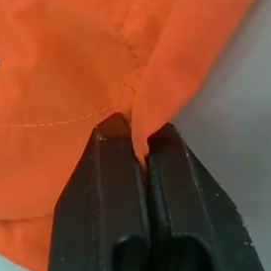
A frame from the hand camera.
(1) Verify: the point at [71, 203] has smaller depth from the camera than the point at [33, 75]. Answer yes or no.
Solution: yes
(2) Verify: the point at [162, 202] has smaller depth from the camera than the point at [242, 46]. Answer yes or no.
Solution: yes
(3) Give an estimate of the distance between the point at [64, 211] and the point at [124, 151].
Solution: roughly 1.6 cm
(4) Work out how far the point at [64, 211] is from the camera's viewpoint.
Solution: roughly 6.6 cm
(5) Compute the norm of the vector from the point at [169, 156] to the point at [71, 203].
Solution: roughly 2.0 cm
(6) how far away is the point at [124, 151] from the camera in this shot
Solution: roughly 7.4 cm
(7) From the viewpoint of this shot, is the point at [169, 156] under 9.7 cm away? Answer yes or no.
Solution: yes
